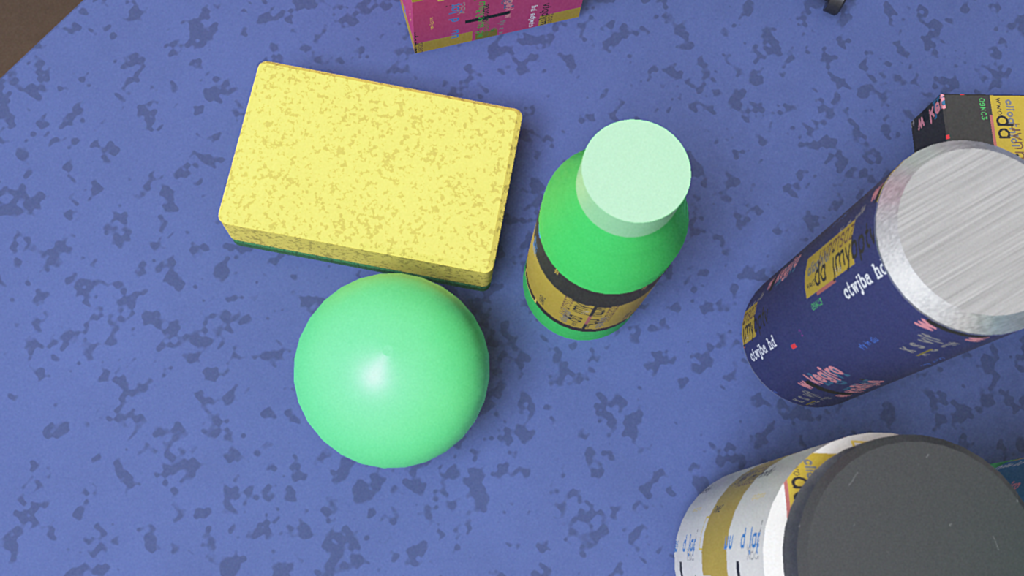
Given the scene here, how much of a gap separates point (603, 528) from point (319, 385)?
11.8 cm

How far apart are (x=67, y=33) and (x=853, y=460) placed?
0.333 metres

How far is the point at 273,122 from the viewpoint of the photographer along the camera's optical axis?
1.225ft

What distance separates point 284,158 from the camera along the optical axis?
0.370m

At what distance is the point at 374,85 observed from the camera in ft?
1.245

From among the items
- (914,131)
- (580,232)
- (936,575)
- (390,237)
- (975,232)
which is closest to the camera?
(936,575)

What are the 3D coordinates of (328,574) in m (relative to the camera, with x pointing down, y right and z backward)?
(0.100, -0.064, -0.362)

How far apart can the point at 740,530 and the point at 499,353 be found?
0.417 ft

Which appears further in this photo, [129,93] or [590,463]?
[129,93]

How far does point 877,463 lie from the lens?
0.823 ft

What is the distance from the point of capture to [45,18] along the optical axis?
0.810 metres

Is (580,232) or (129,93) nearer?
(580,232)

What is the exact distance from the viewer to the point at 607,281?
31.1cm

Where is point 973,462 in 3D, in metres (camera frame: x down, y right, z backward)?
(0.042, 0.112, -0.253)

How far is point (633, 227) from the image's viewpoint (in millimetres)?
284

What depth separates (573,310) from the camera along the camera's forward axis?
13.78 inches

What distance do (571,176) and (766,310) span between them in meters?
0.099
